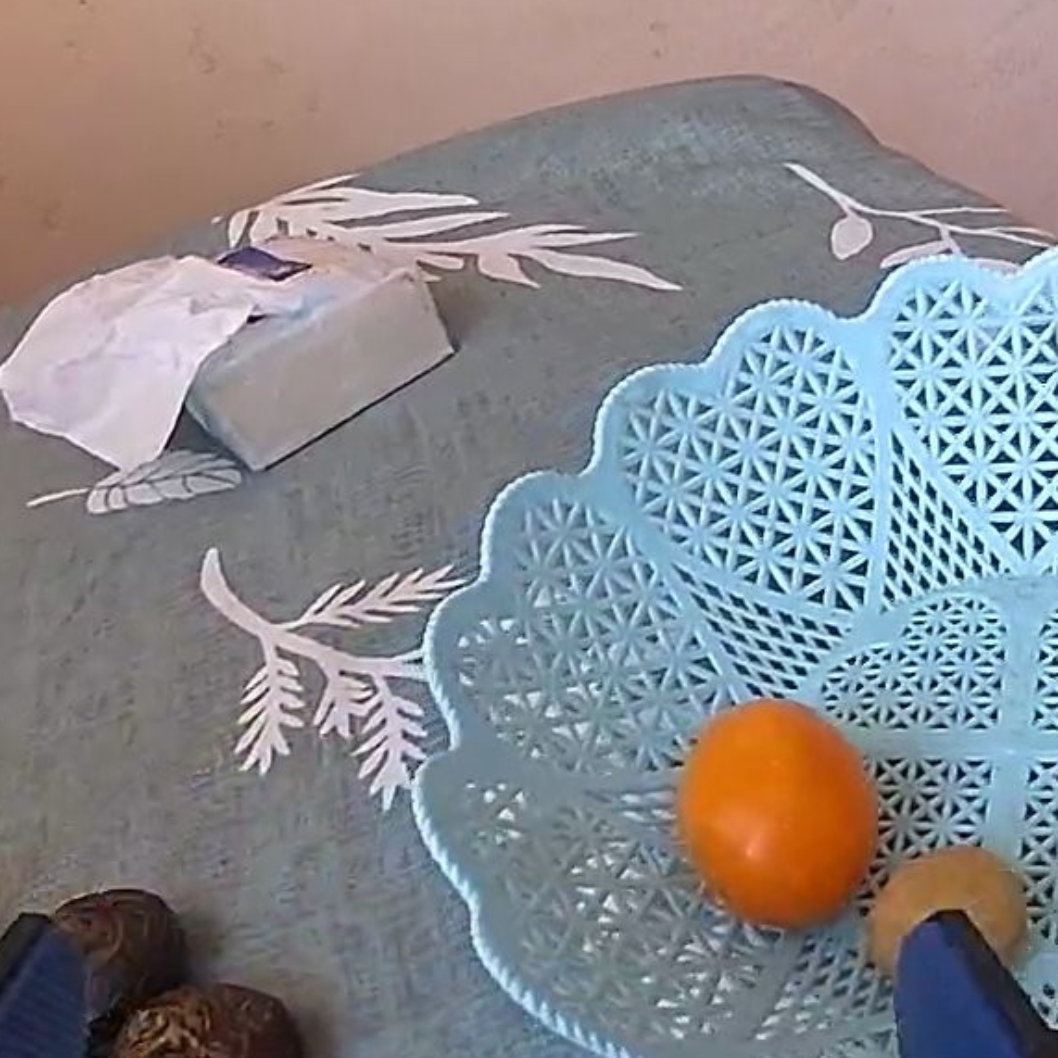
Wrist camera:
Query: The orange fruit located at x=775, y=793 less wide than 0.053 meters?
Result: yes
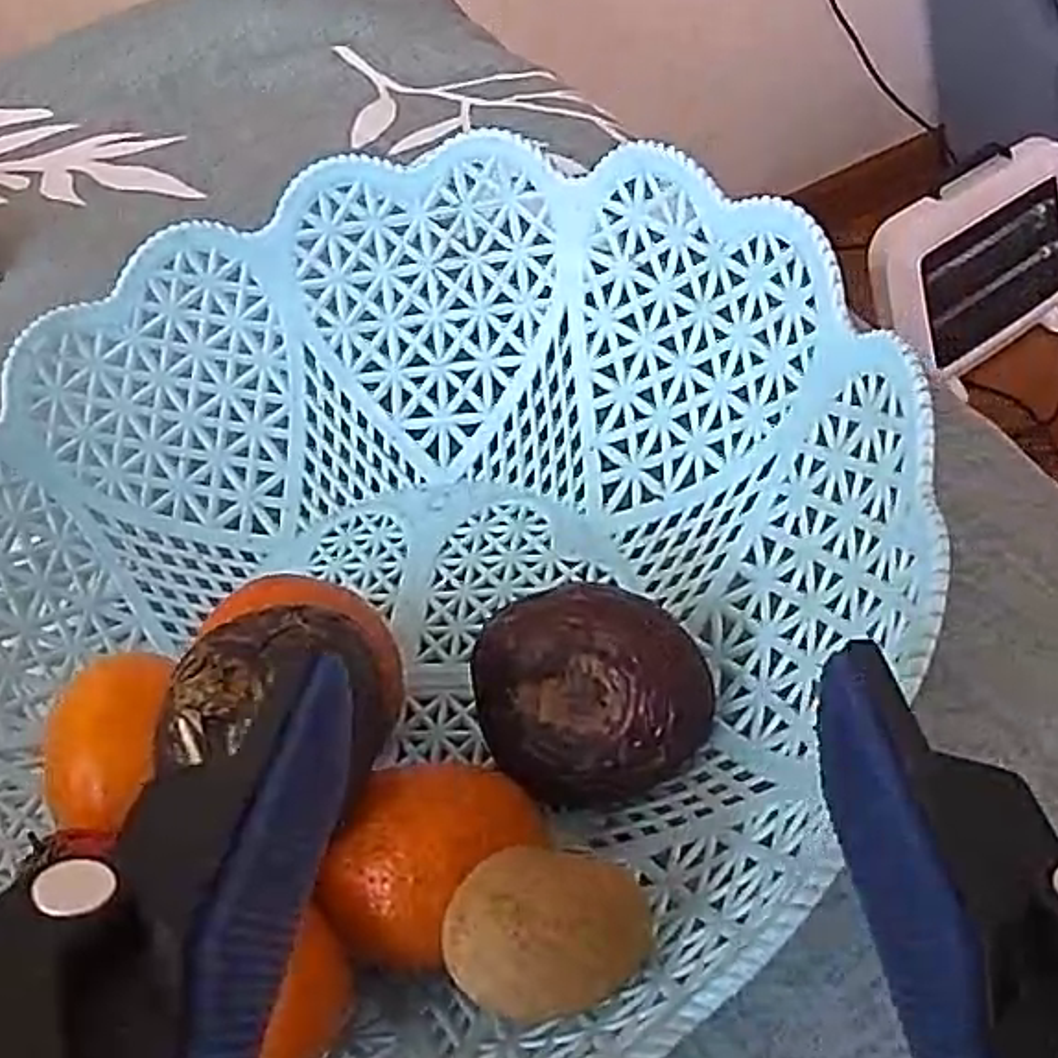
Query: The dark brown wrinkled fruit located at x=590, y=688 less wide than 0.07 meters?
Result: yes
